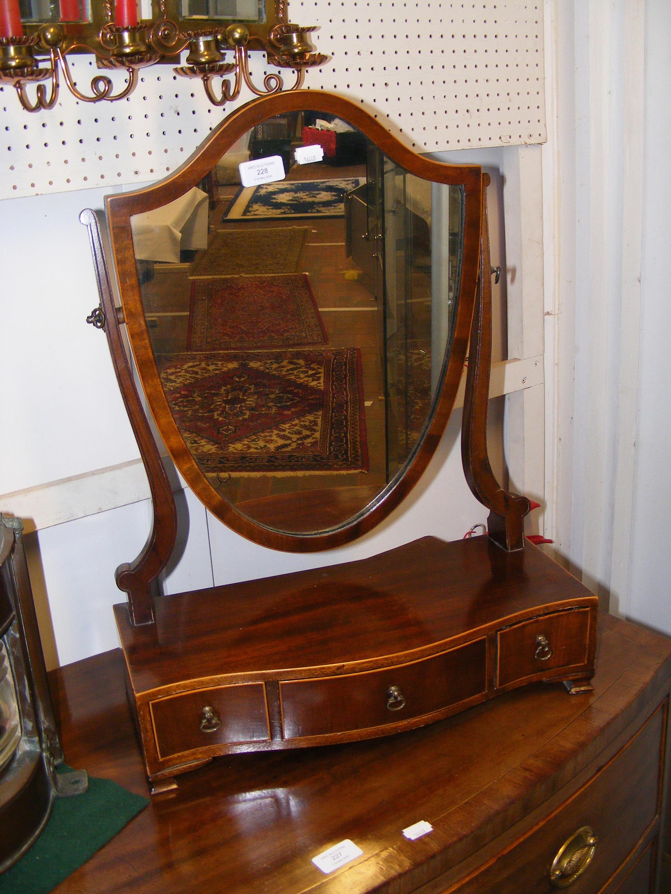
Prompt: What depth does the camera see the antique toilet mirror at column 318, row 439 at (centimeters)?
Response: 119.1 centimeters

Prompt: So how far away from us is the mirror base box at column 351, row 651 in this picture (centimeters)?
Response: 111.3 centimeters

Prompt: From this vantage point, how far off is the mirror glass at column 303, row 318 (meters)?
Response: 1.150 meters

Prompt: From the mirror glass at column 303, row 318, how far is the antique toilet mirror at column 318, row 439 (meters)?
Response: 0.122 meters

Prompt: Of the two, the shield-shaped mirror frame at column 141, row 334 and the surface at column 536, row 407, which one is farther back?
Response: the surface at column 536, row 407

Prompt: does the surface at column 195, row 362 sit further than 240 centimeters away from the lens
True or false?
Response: false

